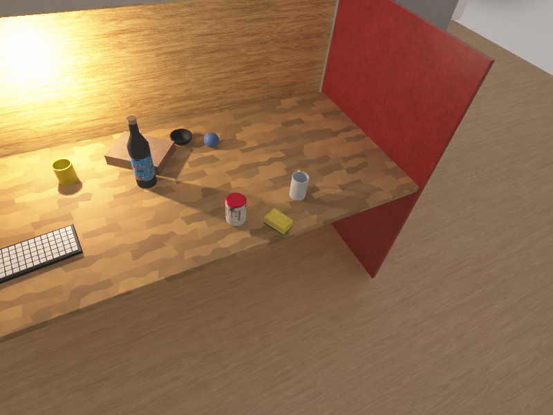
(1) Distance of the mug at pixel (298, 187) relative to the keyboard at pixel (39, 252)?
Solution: Roughly 3.0 feet in a straight line.
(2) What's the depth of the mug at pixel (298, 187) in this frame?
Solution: About 4.6 feet.
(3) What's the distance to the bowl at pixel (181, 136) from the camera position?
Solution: It's about 5.4 feet away.
